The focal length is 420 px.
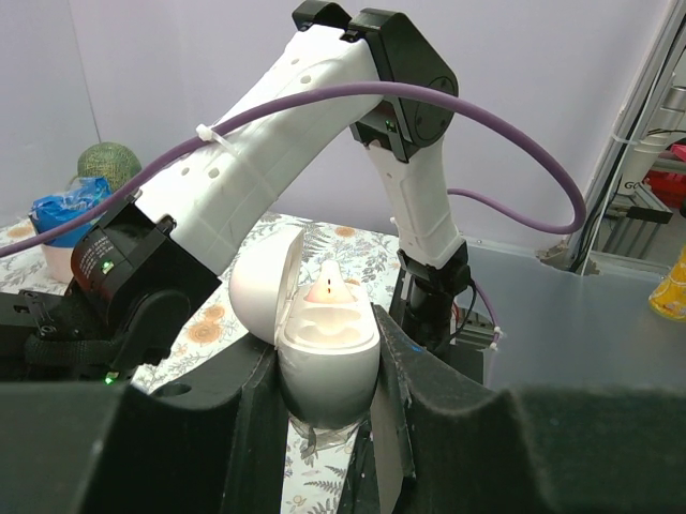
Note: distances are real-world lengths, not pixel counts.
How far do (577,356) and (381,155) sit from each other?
0.432m

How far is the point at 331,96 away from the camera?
0.261 metres

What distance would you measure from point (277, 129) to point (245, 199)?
0.049 metres

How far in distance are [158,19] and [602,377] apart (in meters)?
0.956

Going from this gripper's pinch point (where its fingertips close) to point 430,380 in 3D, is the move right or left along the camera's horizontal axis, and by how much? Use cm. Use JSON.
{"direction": "right", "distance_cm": 2.0}

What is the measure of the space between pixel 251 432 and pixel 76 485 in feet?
0.153

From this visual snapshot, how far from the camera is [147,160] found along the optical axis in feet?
3.146

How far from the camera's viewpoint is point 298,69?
27.5 centimetres

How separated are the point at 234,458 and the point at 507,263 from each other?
0.800m

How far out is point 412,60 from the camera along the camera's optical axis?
292mm

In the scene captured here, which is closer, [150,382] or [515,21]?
[150,382]

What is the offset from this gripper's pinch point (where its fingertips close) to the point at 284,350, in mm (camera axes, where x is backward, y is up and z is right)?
(50, -3, -10)

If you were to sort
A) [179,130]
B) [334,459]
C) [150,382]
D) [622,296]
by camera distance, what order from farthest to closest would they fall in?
[179,130]
[622,296]
[150,382]
[334,459]

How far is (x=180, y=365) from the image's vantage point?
522 mm

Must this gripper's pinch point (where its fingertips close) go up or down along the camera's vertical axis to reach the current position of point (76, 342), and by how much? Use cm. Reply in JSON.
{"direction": "down", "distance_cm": 2.7}

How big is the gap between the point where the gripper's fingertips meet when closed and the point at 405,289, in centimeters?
55.0

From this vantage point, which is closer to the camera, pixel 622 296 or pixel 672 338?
pixel 672 338

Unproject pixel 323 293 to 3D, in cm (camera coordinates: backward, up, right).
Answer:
(-11.9, -0.9, -0.3)

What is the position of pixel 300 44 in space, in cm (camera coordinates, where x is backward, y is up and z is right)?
(-28.9, 15.0, -2.3)

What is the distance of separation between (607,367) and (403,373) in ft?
2.052

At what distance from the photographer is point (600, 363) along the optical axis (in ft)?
1.917

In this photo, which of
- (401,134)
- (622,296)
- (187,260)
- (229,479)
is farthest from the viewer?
(622,296)

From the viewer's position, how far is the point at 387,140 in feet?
1.201

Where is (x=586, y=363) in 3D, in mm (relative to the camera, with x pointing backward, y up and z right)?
(-582, -144, 353)

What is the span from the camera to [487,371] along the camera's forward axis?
0.555m

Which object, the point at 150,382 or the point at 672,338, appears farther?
the point at 672,338

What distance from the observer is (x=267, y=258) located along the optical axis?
0.107 m
